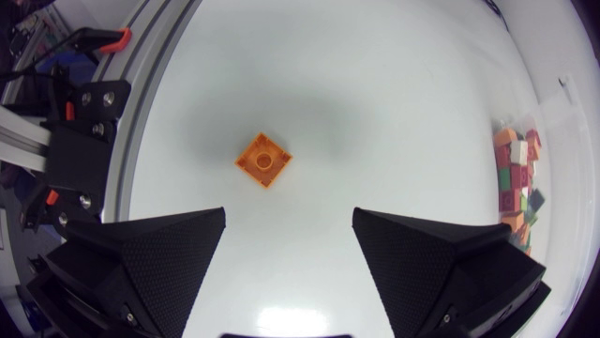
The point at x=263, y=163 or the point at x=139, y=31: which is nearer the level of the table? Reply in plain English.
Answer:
It's the point at x=263, y=163.
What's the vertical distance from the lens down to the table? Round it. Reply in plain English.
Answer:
It's 7 inches up.
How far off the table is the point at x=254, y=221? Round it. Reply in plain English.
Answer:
It's 0 inches up.
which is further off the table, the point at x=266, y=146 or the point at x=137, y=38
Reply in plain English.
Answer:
The point at x=137, y=38 is higher.
